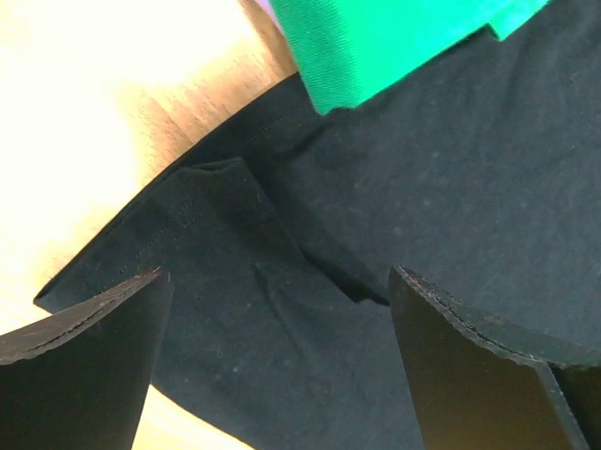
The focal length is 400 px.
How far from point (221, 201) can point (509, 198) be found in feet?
0.51

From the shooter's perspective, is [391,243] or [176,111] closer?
[176,111]

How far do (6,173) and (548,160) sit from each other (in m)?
0.26

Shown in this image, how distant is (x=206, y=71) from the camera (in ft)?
0.54

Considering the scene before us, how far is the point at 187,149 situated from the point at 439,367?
0.13m

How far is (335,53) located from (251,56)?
66 mm

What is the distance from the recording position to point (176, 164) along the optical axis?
0.568 feet

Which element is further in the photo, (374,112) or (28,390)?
(374,112)

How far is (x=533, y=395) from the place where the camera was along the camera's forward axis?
62mm

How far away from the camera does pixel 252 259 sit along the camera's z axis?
0.646 feet

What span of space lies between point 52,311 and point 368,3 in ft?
0.60

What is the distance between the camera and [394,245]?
212 mm

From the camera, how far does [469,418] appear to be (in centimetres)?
8.5

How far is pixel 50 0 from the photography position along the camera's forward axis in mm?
146

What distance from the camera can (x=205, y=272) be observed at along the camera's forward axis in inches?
7.62

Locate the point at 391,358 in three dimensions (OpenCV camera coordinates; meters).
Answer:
(0.054, 0.079, 0.236)

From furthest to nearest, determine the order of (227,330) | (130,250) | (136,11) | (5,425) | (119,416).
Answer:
1. (227,330)
2. (130,250)
3. (136,11)
4. (119,416)
5. (5,425)

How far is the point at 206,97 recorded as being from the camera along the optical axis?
169 mm

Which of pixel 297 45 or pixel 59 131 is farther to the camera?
pixel 59 131

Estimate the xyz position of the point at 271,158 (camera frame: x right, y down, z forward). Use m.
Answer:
(-0.013, -0.030, 0.182)

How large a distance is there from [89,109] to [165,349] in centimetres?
11.9

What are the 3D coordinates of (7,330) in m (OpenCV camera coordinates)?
(-0.136, 0.049, 0.181)

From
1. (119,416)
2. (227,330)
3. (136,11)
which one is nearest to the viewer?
(119,416)
